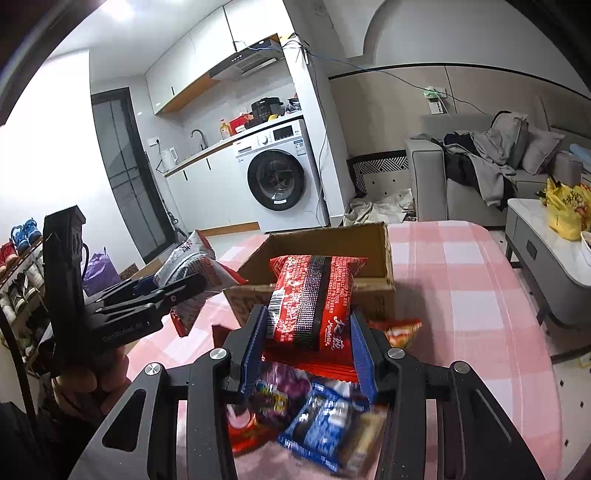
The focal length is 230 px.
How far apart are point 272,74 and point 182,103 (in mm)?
1671

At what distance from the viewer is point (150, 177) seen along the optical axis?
8.839ft

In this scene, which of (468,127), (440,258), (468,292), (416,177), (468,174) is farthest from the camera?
(468,127)

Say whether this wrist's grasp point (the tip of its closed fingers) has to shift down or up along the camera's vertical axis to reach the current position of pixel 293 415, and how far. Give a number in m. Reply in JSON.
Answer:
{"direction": "down", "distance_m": 0.126}

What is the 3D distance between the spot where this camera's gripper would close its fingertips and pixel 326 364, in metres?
0.033

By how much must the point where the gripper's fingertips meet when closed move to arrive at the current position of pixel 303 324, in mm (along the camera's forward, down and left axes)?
(-21, -3, 2)

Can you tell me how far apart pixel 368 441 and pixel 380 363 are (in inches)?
6.83

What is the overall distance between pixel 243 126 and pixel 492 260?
2.804 metres

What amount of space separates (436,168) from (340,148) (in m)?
1.282

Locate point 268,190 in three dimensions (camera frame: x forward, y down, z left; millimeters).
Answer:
(2365, -708, 401)

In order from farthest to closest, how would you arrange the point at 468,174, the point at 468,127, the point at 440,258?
the point at 468,127 > the point at 468,174 > the point at 440,258

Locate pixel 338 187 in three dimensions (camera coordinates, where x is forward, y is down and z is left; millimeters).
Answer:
(2107, -656, -320)

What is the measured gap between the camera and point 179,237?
3144 mm

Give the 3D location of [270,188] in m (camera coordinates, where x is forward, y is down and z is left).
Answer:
(2.354, -0.730, 0.384)

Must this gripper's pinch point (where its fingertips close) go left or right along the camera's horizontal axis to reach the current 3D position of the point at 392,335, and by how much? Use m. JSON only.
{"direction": "right", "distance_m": 0.087}

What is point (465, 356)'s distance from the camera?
0.692 ft

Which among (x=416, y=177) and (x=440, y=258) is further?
(x=416, y=177)

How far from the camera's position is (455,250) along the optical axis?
40.0cm

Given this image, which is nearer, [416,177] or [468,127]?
[416,177]

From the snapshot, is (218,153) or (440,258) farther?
(218,153)

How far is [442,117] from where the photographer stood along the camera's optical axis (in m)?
1.946

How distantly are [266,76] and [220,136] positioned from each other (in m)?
1.127

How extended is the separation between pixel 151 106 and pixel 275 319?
4.198 metres

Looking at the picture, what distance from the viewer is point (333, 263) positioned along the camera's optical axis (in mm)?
135

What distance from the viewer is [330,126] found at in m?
2.016

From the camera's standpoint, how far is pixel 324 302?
115 millimetres

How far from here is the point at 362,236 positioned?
1.198ft
